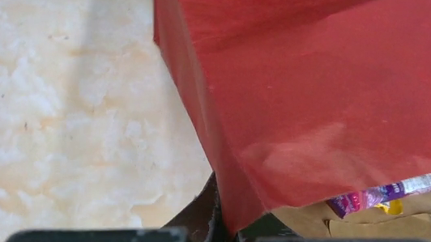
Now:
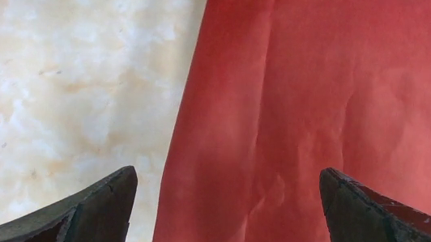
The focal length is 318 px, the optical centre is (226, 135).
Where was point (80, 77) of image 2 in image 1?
[85, 44]
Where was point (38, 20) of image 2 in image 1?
out of view
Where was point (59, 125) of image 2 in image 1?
[58, 84]
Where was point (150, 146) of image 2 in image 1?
[143, 113]
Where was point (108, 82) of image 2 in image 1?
[111, 52]
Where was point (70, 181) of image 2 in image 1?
[59, 137]
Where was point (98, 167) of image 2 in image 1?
[89, 127]
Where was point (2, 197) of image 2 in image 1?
out of view
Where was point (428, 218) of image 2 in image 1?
on the gripper
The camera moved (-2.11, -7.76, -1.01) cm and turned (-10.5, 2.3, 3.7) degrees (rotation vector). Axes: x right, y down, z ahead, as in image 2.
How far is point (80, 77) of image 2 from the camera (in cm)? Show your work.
Same point in image 1: (85, 44)
Lens distortion: small
With the camera's turn undone = (85, 44) rotated by (10.5, -2.3, -3.7) degrees = (50, -15)
Parallax in y = -15 - 77 = -92 px
Pixels from centre = -15 - 135 = -150 px
Depth = (focal length * move down - pixels from centre * move ahead) / parallax = (318 * (-7.76) - (-150) * (-1.01)) / (-92) = (-2467.68 - 151.5) / (-92) = -2619.18 / (-92) = 28.5 cm
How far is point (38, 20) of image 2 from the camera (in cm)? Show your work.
Same point in image 1: out of view, so can't triangulate
Depth by eye: about 28.1 cm
